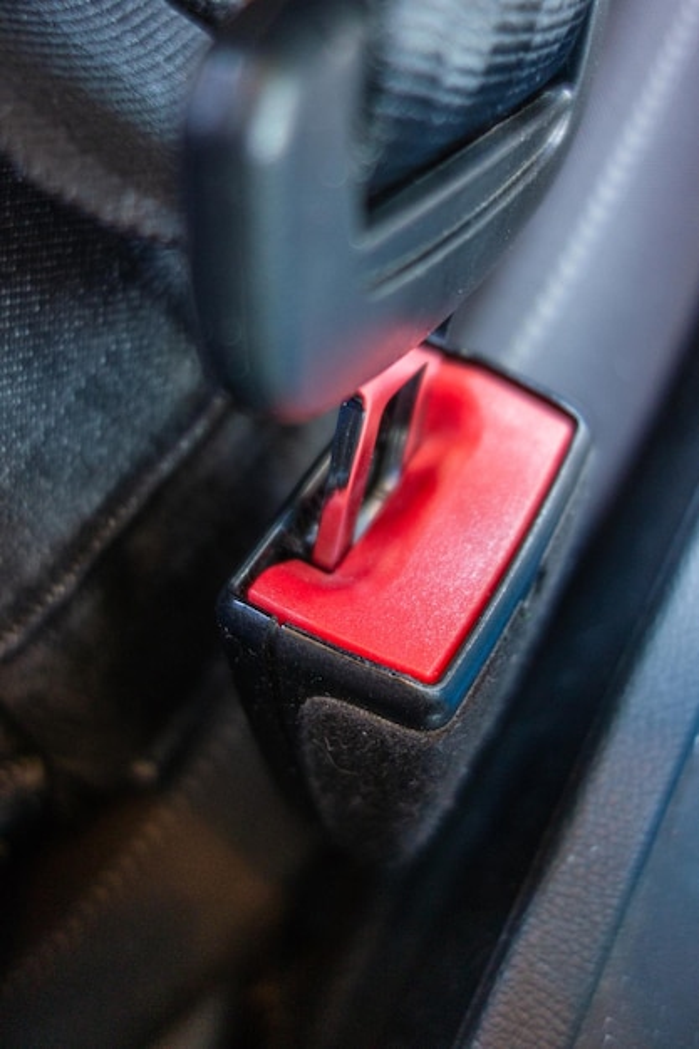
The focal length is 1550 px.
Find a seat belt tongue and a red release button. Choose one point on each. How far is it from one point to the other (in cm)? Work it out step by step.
Seat belt tongue: pixel (371, 453), depth ≈ 14.4 cm
Red release button: pixel (433, 528), depth ≈ 15.0 cm
Difference in the image plane ≈ 0.9 cm
Depth difference = 15.0 − 14.4 = 0.6 cm
Total distance = √(difference in the image plane² + depth difference²) = √(0.9² + 0.6²) = 1.1 cm
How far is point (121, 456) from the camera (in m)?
0.17
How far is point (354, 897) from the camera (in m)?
0.19
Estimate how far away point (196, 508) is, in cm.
18.1
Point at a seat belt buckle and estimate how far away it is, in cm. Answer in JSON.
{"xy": [404, 592], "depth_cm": 14.5}
